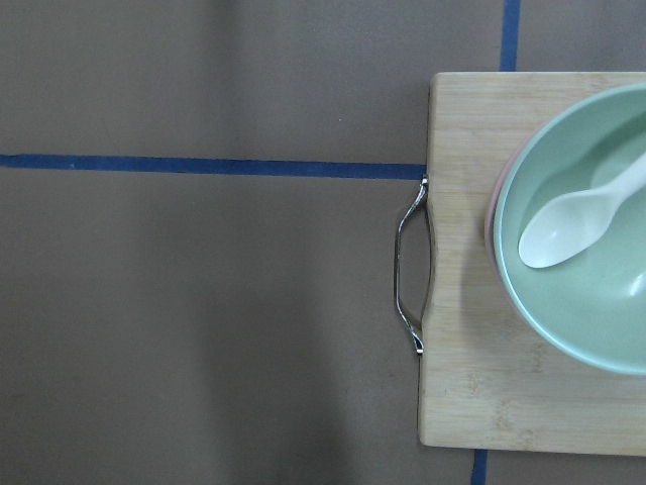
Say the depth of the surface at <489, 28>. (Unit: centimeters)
29.6 cm
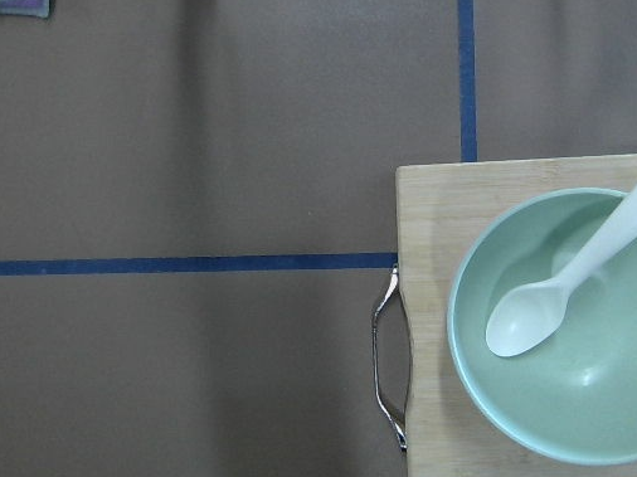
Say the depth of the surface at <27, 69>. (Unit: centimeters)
40.7 cm
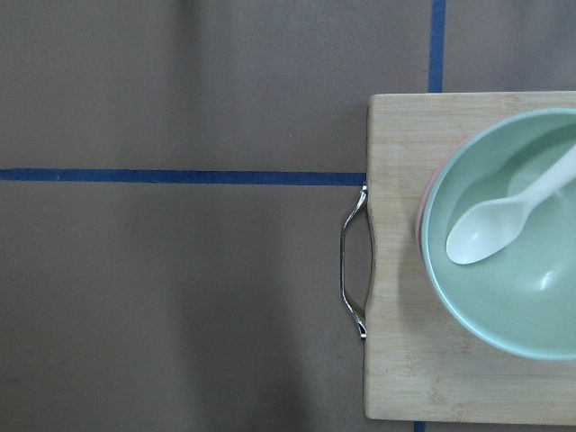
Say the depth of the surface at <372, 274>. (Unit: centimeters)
30.9 cm
